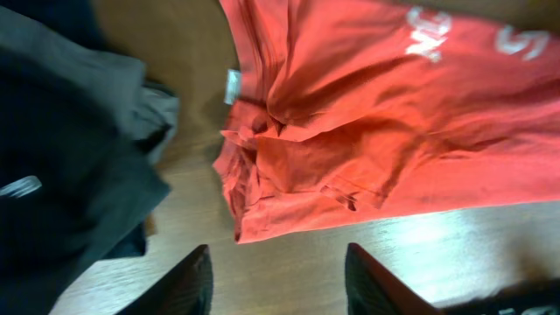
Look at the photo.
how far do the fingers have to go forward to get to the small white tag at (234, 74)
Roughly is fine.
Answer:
Roughly 22 cm.
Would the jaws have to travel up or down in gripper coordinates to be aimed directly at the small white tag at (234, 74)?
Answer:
Up.
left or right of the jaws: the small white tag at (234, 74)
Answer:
Left.
